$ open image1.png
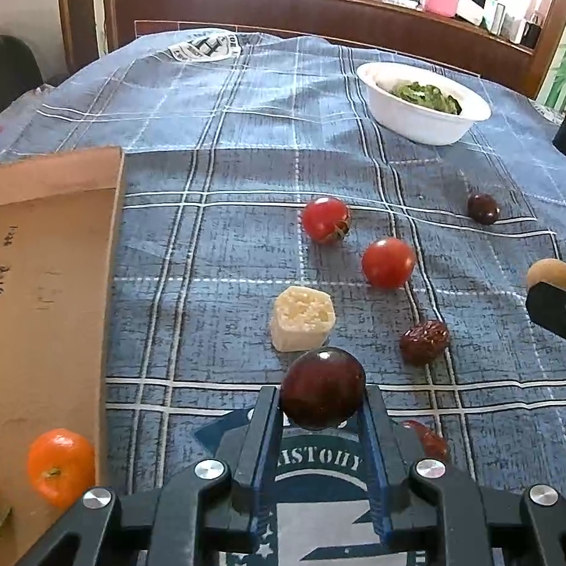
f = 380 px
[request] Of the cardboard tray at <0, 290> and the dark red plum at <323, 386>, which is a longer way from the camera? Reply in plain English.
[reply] Of the cardboard tray at <0, 290> and the dark red plum at <323, 386>, the more remote from the camera is the cardboard tray.
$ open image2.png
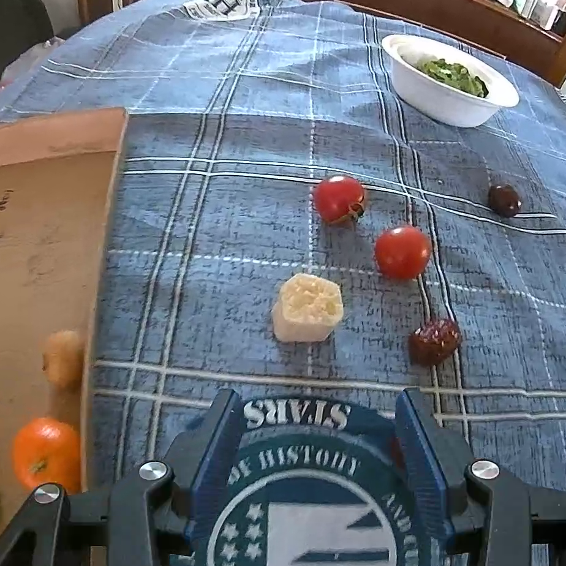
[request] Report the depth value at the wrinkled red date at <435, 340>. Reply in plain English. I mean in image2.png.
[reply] The distance from the camera to the wrinkled red date at <435, 340> comes out to 18.8 centimeters.
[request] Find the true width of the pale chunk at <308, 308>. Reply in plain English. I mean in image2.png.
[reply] A grasp on the pale chunk at <308, 308> requires a jaw opening of about 3.4 centimeters.
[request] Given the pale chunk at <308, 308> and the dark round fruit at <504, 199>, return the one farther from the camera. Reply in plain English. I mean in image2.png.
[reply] Of the pale chunk at <308, 308> and the dark round fruit at <504, 199>, the more distant from the viewpoint is the dark round fruit.
